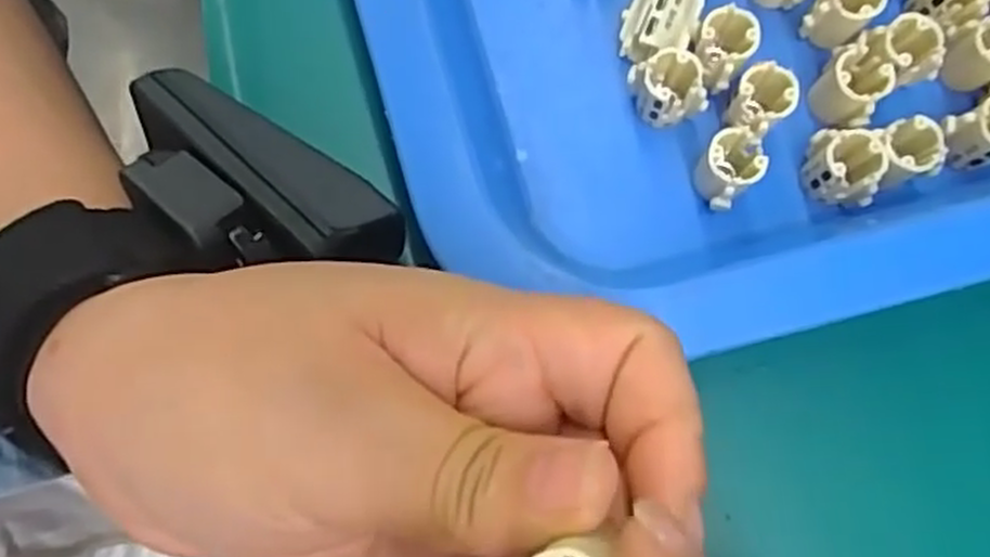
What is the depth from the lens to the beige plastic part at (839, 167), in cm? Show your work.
Opposite edges: (800, 167), (888, 167)
Actual size across the line of sight ~ 2.2 cm
Apparent size = 888 - 800 = 88 px
Focal length ~ 860 px
Depth = focal length * actual size / apparent size = 860 * 2.2 / 88 = 21.5 cm
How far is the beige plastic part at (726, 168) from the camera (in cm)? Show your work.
Opposite edges: (698, 195), (761, 135)
Actual size across the line of sight ~ 2.2 cm
Apparent size = sqrt((761 - 698)**2 + (195 - 135)**2) = 87 px
Depth = focal length * actual size / apparent size = 860 * 2.2 / 87 = 21.7 cm
